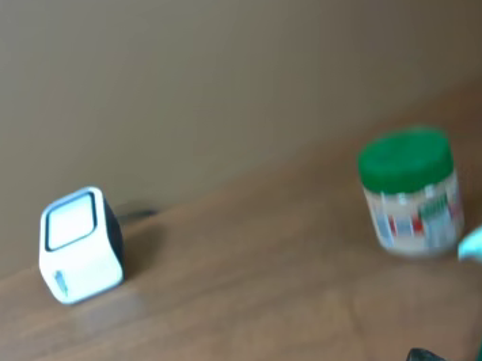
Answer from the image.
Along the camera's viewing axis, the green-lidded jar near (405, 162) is 31.9 cm out.
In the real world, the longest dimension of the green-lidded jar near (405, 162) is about 9.9 cm.
